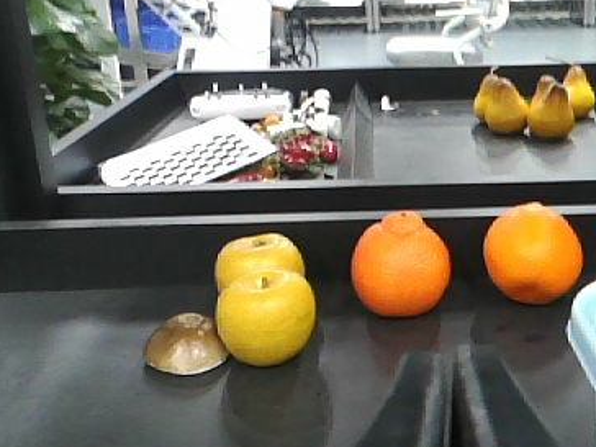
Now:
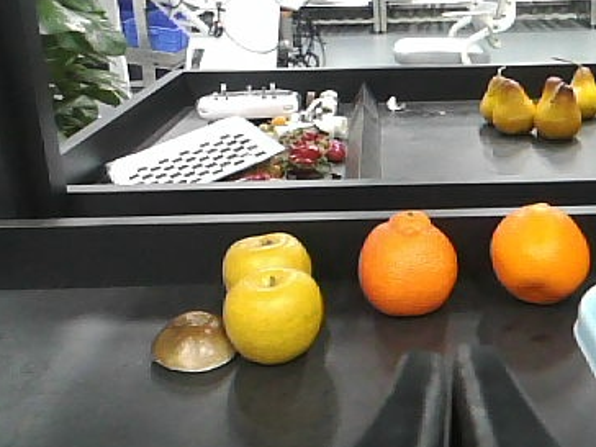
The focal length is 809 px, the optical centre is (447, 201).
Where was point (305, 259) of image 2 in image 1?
[298, 260]
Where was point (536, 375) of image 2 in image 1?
[530, 375]
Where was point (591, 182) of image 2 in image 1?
[584, 182]
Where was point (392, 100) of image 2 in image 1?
[385, 100]
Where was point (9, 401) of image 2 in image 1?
[0, 405]
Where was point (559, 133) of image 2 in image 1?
[551, 133]
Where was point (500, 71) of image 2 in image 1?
[492, 70]
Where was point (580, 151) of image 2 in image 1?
[573, 151]
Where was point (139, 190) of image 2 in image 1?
[131, 192]
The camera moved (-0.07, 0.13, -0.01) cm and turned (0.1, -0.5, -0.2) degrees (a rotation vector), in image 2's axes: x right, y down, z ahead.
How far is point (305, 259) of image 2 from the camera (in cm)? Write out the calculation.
Same point in image 1: (298, 260)
Lens distortion: small
Corrected for the turn = (298, 260) rotated by (-0.1, 0.5, 0.2) degrees = (305, 261)
Disparity in y = 261 - 259 = 2 px, too small to triangulate
Depth ≈ 74.9 cm
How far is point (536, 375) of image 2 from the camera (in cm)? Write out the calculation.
Same point in image 1: (530, 375)
Lens distortion: small
Corrected for the turn = (530, 375) rotated by (-0.1, 0.5, 0.2) degrees = (537, 377)
Disparity in y = 377 - 375 = 2 px, too small to triangulate
Depth ≈ 65.3 cm
